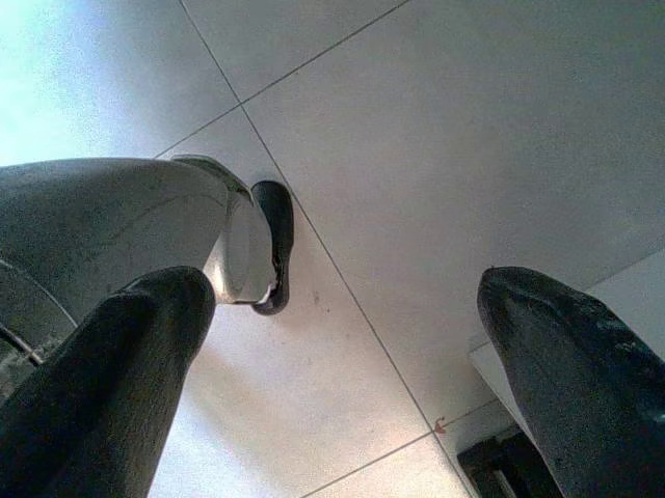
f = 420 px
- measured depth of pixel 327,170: 59.0 cm
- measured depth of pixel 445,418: 64.7 cm
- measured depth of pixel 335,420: 65.0 cm
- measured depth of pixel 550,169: 58.4 cm
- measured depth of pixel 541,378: 7.7 cm
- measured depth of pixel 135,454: 6.9 cm
